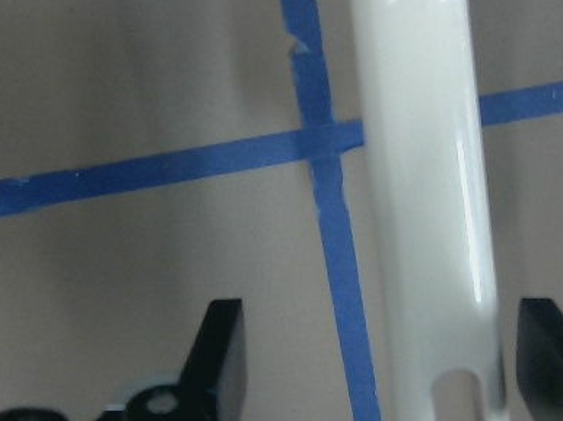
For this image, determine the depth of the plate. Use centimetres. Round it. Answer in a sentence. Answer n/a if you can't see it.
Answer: n/a
Depth reading at the brush handle (centimetres)? Round it. Answer in a sentence. Answer n/a if you can't see it.
Answer: Its depth is about 14 cm.
